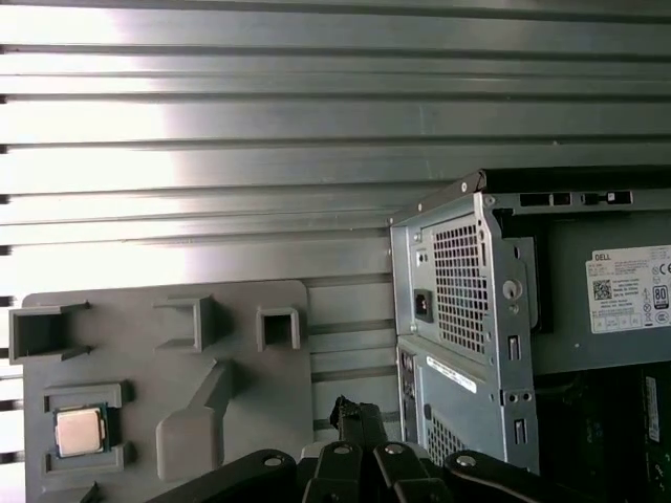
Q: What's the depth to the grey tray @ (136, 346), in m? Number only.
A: 0.324
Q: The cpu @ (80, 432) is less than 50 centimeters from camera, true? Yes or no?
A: yes
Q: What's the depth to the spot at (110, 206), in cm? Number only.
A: 33.2
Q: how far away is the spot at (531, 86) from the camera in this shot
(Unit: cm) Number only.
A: 38.6
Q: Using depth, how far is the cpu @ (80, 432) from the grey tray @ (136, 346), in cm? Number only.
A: 7.1
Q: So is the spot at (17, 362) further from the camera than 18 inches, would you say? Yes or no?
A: no
